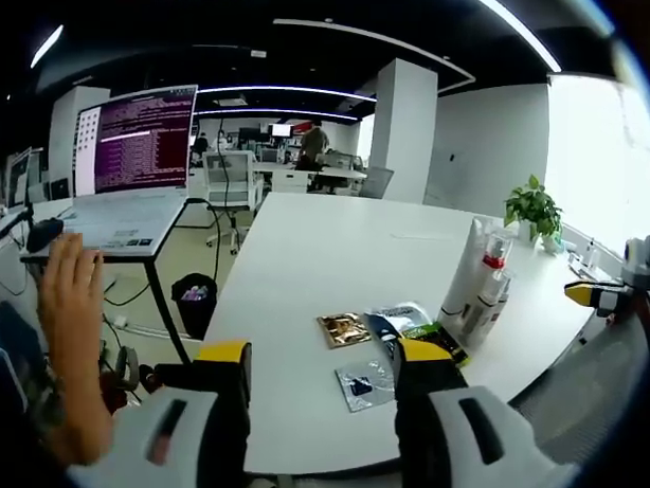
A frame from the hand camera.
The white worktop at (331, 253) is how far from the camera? ~0.54 meters
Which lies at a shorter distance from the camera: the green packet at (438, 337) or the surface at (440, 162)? the green packet at (438, 337)
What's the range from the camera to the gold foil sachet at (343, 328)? ~0.31 meters
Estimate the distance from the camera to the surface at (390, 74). ~2.54 meters
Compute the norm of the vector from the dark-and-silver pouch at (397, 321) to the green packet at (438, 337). ~0.07 meters
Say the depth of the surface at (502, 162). ~2.21 meters
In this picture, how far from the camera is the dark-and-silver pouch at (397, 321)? ~0.32 meters
